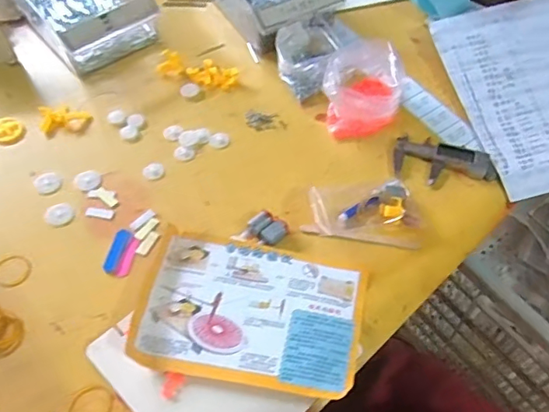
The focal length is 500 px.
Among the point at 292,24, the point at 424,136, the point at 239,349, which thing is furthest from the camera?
the point at 292,24

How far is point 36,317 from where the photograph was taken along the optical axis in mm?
482

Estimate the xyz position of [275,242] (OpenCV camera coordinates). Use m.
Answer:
(0.003, 0.039, 0.501)

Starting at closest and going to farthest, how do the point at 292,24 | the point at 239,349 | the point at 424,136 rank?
the point at 239,349
the point at 424,136
the point at 292,24

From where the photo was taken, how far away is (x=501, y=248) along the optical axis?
3.108 ft

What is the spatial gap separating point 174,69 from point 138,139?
0.389 feet

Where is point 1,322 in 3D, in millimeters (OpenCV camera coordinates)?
(-248, 110, 478)

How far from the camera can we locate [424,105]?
0.613 m

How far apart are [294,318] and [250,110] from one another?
0.281m

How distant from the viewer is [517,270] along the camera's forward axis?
2.983ft

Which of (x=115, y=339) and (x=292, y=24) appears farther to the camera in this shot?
(x=292, y=24)

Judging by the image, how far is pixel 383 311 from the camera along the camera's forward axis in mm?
460

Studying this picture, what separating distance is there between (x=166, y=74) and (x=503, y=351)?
57.2cm

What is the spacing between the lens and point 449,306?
675mm

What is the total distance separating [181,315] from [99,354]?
7.7cm

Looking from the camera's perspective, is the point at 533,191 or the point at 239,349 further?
the point at 533,191

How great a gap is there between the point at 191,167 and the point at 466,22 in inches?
16.01

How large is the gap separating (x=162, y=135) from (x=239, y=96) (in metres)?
0.106

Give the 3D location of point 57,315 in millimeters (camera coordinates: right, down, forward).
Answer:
(-201, 106, 481)

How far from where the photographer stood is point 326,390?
40.5cm

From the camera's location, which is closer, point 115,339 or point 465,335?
point 115,339

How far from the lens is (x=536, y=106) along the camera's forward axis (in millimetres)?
594

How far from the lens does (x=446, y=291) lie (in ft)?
2.196
